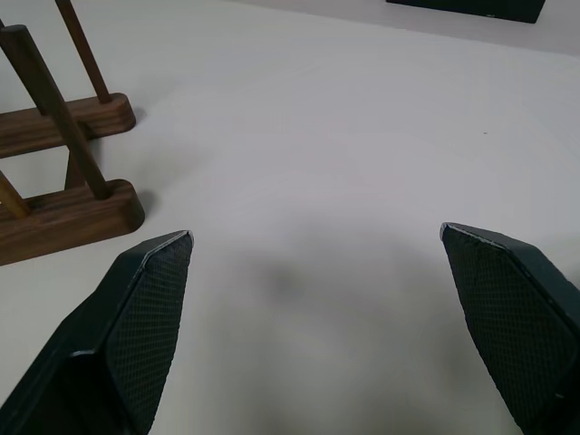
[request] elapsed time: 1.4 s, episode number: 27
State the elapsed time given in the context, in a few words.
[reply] 1.4 s
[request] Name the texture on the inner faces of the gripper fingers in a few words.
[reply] Fine ridged or grid-like texture
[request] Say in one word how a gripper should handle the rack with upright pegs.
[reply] Gently
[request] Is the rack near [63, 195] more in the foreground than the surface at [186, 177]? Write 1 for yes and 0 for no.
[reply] 1
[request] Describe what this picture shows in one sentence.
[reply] A wooden rack with pegs stands at the left of a white surface, with two dark gripper fingers in the foreground and part of a dark object at the top edge.
